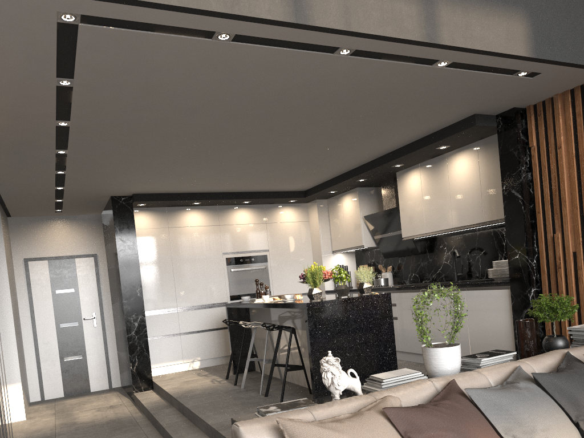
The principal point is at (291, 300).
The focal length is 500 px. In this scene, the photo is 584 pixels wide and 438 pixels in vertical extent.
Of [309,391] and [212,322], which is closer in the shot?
[309,391]

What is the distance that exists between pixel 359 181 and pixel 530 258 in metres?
2.67

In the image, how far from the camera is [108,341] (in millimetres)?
7593

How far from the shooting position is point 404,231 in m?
6.10

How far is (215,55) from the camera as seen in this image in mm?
2782

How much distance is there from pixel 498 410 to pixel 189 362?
5.47 m

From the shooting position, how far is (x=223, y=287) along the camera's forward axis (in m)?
7.27

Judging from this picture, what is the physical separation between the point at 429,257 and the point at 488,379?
160 inches

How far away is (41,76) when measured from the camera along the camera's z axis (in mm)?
2817

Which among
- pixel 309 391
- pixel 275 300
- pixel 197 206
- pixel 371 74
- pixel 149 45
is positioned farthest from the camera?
pixel 197 206

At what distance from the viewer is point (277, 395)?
493cm

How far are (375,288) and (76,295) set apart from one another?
4369 mm

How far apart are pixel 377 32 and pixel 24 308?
632 centimetres

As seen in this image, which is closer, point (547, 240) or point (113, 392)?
point (547, 240)

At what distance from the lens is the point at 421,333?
278cm

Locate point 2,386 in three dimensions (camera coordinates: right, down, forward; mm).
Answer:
(-3449, 1026, 5949)

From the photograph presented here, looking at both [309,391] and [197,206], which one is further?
[197,206]

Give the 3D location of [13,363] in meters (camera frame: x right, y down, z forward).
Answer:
(-3.35, 0.76, 6.00)

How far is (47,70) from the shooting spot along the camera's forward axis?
2.75m

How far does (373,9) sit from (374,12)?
1 centimetres

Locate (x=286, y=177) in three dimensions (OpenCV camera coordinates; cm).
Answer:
(-7, -154, 626)

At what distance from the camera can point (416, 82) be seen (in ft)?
11.4

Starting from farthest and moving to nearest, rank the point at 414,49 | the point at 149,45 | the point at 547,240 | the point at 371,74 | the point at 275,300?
the point at 275,300 → the point at 547,240 → the point at 371,74 → the point at 414,49 → the point at 149,45
